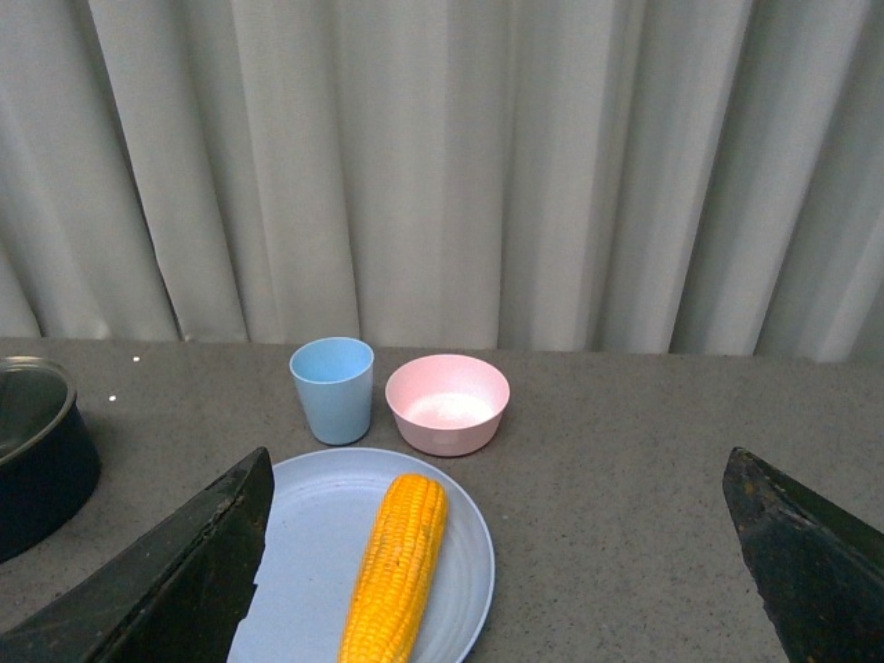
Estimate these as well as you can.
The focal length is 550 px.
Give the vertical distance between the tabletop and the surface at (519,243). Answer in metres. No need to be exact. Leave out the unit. 0.13
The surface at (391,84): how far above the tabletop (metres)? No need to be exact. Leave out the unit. 0.30
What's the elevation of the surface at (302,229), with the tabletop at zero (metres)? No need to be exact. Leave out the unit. 0.16
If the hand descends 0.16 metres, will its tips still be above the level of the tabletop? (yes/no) yes
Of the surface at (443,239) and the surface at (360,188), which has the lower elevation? surface at (443,239)
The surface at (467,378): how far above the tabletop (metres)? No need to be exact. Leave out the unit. 0.03
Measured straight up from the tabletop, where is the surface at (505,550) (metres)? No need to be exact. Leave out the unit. 0.00
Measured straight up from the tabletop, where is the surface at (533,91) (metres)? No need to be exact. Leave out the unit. 0.30
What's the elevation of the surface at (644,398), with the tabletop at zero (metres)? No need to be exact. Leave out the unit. 0.00
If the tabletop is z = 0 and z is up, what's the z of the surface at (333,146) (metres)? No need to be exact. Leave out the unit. 0.25
